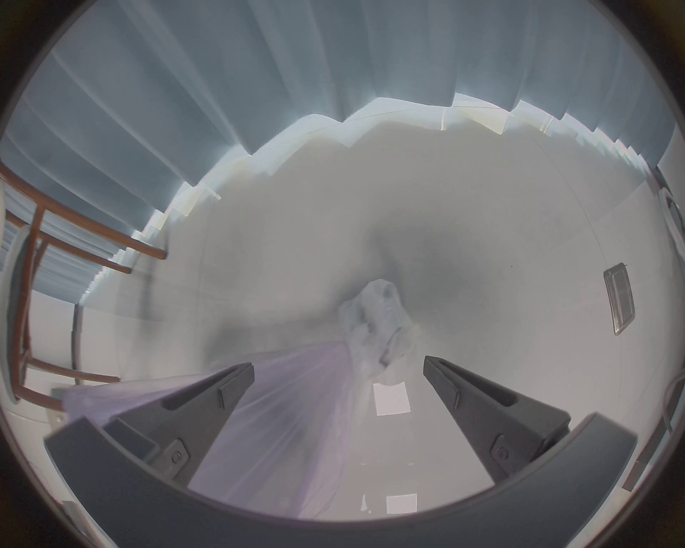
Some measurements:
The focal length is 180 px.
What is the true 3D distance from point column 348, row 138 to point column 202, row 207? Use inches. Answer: About 16 in, straight-line.
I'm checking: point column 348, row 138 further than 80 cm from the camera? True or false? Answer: false
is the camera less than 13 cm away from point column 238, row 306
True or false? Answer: false
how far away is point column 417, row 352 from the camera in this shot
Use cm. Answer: About 20 cm.
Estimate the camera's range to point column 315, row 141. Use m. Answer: 0.36 m or so.
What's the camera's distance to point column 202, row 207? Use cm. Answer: Approximately 41 cm.
